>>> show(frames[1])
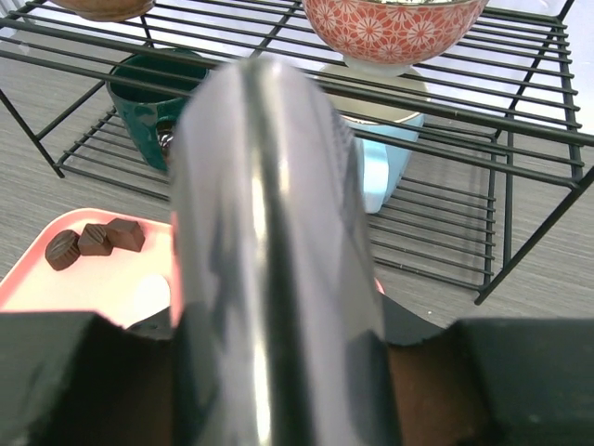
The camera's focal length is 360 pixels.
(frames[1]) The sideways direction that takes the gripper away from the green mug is right.
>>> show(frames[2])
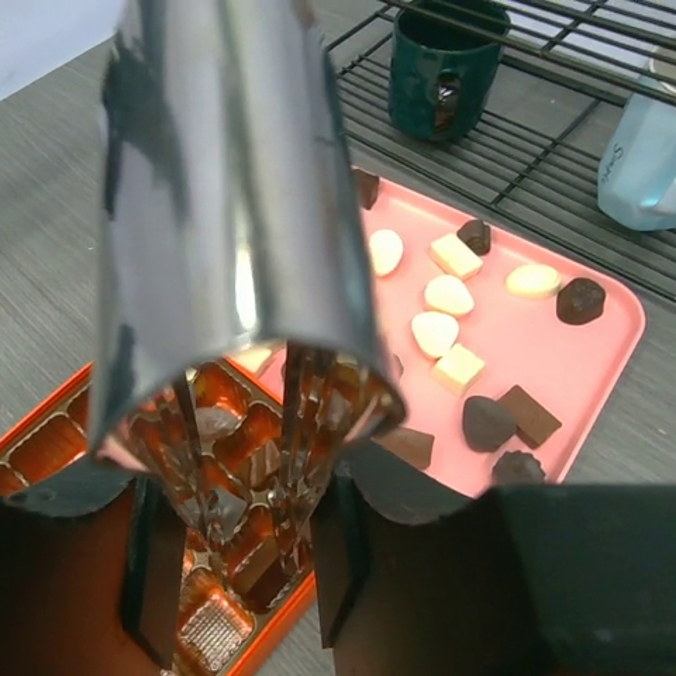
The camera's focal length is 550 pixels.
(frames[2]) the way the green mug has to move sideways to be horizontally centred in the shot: left.
